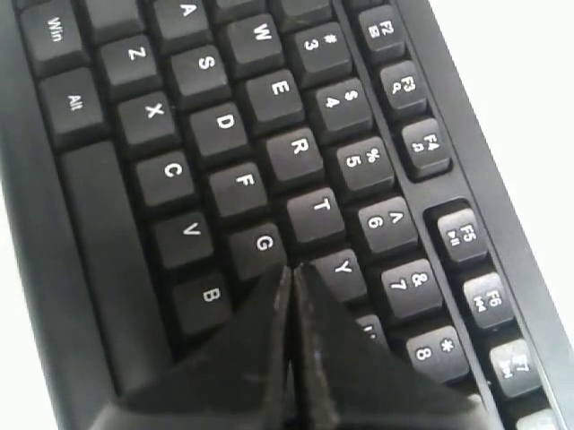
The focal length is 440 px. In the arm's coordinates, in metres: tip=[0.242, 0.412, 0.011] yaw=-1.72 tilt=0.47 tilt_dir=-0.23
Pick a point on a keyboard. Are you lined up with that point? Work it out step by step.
Keyboard: at (194, 145)
Where the gripper would land: (291, 319)
Offset right in the image ≈ -0.029 m
Offset up in the image ≈ 0.049 m
Image right, in the arm's axes = (cos(yaw), sin(yaw)) = (cos(-1.72), sin(-1.72)) = (-0.149, -0.989)
Image up, in the arm's axes = (-sin(yaw), cos(yaw)) = (0.989, -0.149)
Move = offset right · image right + offset up · image up = -0.029 · (-0.149, -0.989) + 0.049 · (0.989, -0.149) = (0.053, 0.021) m
New position = tip + move = (0.242, 0.412) + (0.053, 0.021) = (0.295, 0.433) m
Distance to move = √(0.053² + 0.021²) = 0.057 m
Lined up (within 0.02 m)? 0.057 ≥ 0.02, so no
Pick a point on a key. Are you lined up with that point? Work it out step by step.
Key: at (56, 49)
Where the gripper would land: (291, 319)
Offset right in the image ≈ -0.071 m
Offset up in the image ≈ 0.078 m
Image right, in the arm's axes = (cos(yaw), sin(yaw)) = (cos(-1.72), sin(-1.72)) = (-0.149, -0.989)
Image up, in the arm's axes = (-sin(yaw), cos(yaw)) = (0.989, -0.149)
Move = offset right · image right + offset up · image up = -0.071 · (-0.149, -0.989) + 0.078 · (0.989, -0.149) = (0.088, 0.059) m
New position = tip + move = (0.242, 0.412) + (0.088, 0.059) = (0.330, 0.471) m
Distance to move = √(0.088² + 0.059²) = 0.106 m
Lined up (within 0.02 m)? 0.106 ≥ 0.02, so no
